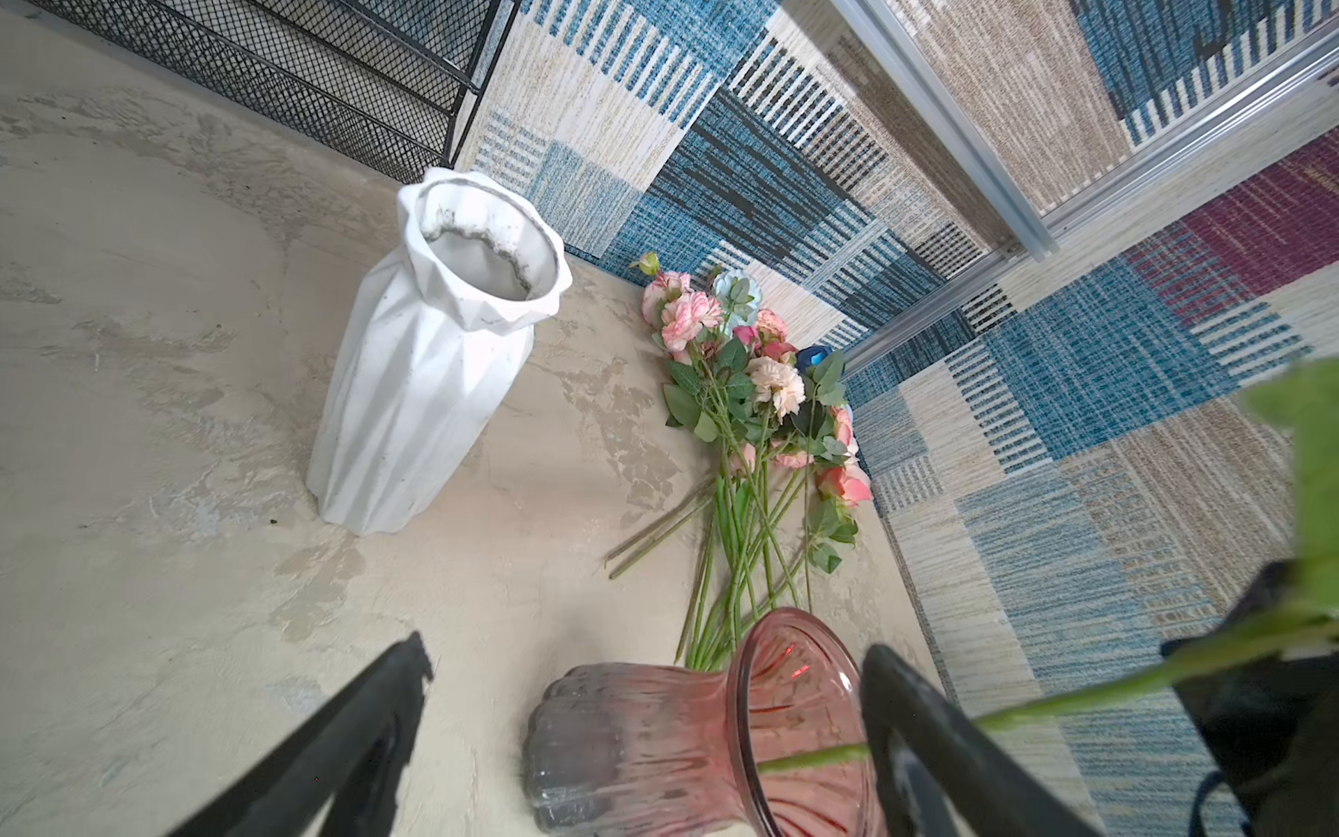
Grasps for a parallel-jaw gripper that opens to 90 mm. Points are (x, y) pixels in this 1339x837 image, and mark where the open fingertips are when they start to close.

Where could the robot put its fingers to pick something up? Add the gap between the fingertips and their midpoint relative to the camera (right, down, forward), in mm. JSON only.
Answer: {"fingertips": [[355, 227], [556, 342]], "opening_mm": 90, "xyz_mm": [-78, -46, 205]}

